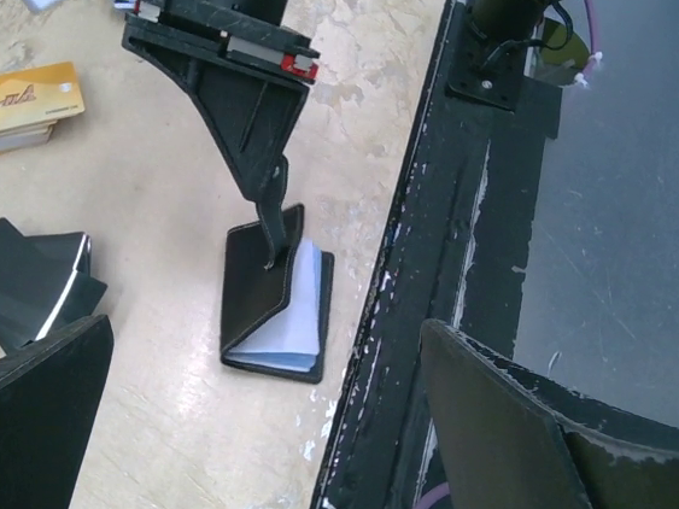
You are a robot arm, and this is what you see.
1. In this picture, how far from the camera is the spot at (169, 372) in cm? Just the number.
36.1
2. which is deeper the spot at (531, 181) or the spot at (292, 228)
spot at (531, 181)
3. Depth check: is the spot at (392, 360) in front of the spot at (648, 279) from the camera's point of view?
Yep.
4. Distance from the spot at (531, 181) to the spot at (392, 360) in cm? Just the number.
21.2
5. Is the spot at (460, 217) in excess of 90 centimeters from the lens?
Nope.
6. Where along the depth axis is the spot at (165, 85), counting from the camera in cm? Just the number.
45.2
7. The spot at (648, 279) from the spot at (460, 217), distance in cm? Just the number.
16.7
